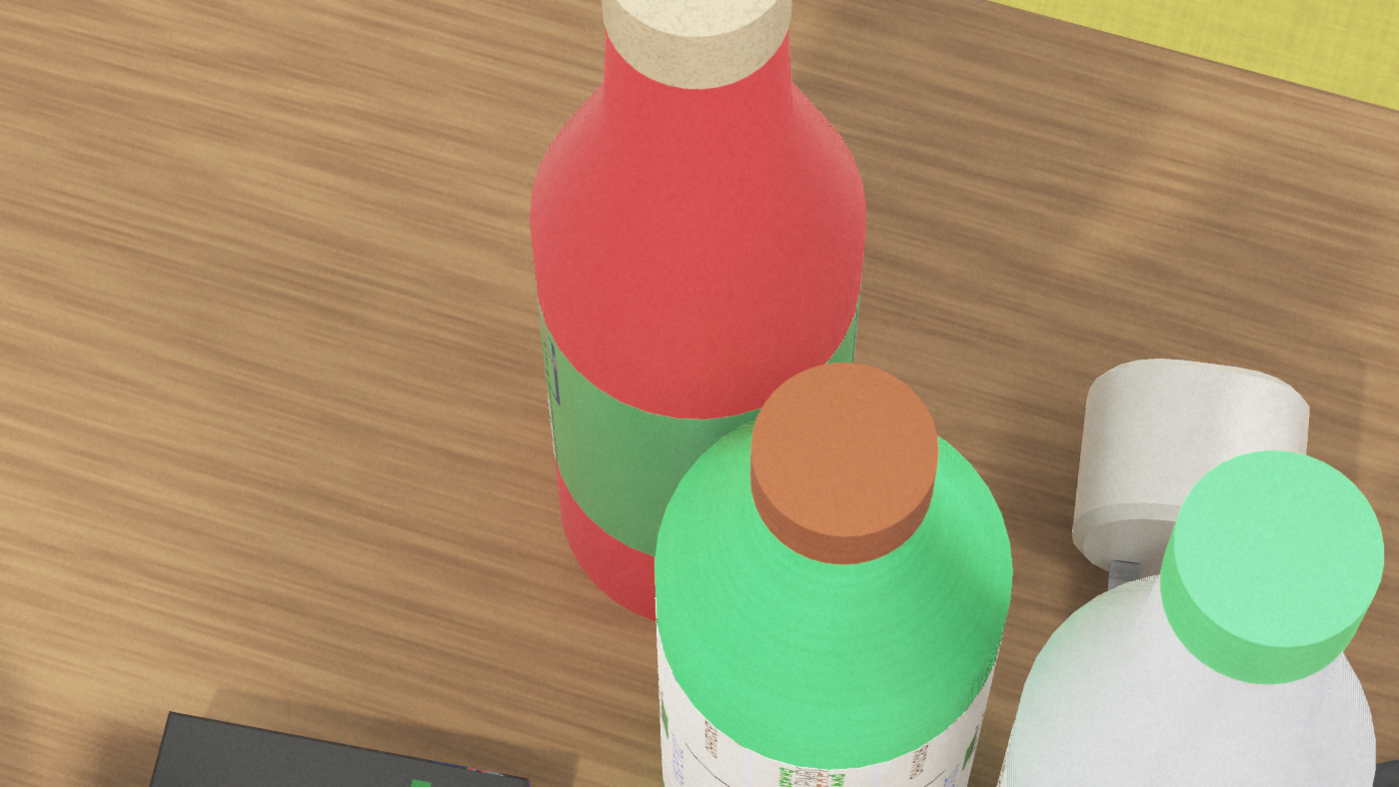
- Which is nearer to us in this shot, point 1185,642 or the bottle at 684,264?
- Point 1185,642, by the look of it.
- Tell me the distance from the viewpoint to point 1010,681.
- It's about 29.1 inches away.
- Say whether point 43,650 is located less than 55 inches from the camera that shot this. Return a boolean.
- True
